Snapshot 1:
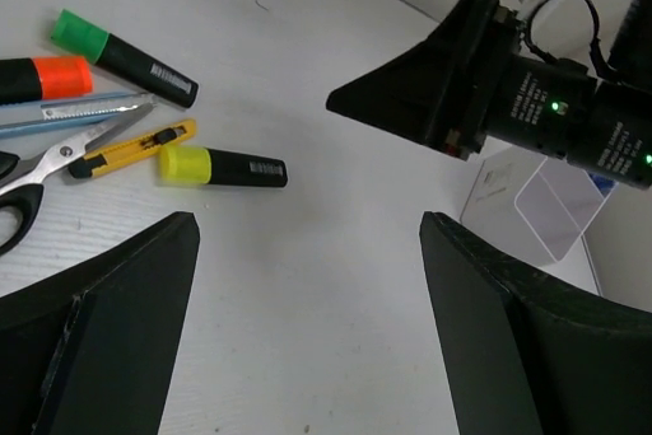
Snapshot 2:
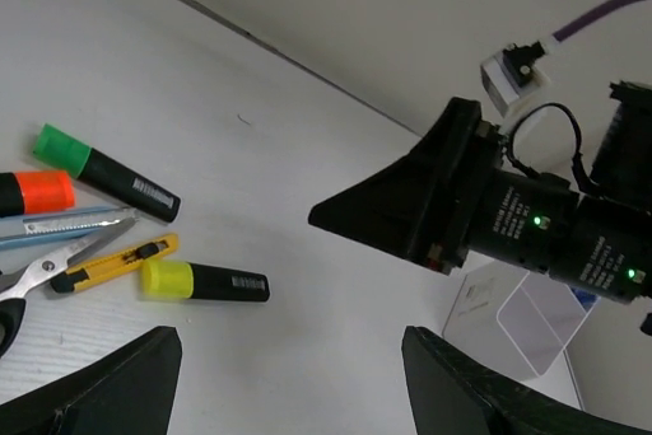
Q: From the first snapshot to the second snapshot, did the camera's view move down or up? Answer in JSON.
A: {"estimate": "up"}
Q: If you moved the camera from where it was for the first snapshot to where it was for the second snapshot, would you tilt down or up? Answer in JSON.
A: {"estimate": "up"}
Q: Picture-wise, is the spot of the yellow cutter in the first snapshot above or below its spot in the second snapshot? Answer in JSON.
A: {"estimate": "above"}
